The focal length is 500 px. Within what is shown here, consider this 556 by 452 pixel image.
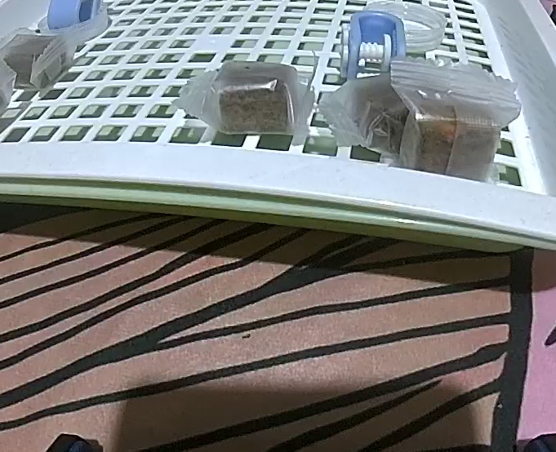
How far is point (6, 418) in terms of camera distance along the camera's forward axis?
11.7 cm

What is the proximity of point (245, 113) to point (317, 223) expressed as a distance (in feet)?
0.163

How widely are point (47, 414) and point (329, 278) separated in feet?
0.291

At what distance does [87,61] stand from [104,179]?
0.139 m

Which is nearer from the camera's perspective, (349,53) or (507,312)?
(507,312)

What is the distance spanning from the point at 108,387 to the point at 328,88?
138mm

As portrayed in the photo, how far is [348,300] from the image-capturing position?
5.48 inches

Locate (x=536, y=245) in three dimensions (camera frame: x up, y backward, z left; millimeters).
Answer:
(-3, -111, -63)

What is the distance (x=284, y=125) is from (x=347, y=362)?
8.4cm

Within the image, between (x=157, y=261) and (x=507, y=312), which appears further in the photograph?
(x=157, y=261)

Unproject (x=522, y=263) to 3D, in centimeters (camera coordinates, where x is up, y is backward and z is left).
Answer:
(-1.0, -14.6, -7.7)

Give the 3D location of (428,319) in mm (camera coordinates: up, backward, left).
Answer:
(-25, -133, -42)

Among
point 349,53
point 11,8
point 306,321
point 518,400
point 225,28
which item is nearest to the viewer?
point 518,400

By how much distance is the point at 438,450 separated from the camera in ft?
0.350

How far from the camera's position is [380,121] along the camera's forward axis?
15.0 cm

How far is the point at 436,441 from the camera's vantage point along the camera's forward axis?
0.108m

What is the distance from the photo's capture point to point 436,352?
126 millimetres

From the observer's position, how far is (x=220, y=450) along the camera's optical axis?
0.362ft

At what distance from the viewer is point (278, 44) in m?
0.228

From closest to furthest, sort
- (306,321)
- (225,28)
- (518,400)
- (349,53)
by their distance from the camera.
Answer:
(518,400) < (306,321) < (349,53) < (225,28)

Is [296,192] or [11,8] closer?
[296,192]

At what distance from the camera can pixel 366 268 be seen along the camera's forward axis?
0.481 feet

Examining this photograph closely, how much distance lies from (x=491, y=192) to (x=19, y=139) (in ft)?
0.582
